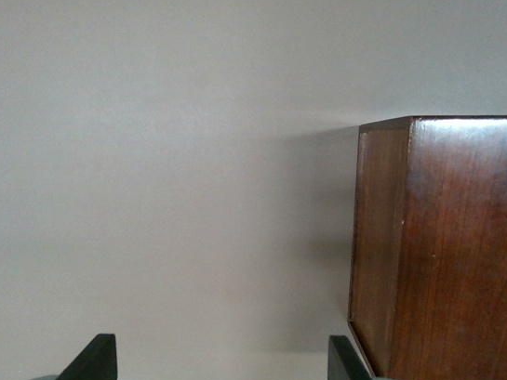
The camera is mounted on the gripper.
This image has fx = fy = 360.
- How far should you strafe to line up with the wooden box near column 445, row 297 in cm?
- 23.8 centimeters right
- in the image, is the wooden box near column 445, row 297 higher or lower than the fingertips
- higher
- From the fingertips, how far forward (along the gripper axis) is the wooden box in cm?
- 24.1 centimeters
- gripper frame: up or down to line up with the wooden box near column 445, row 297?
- down
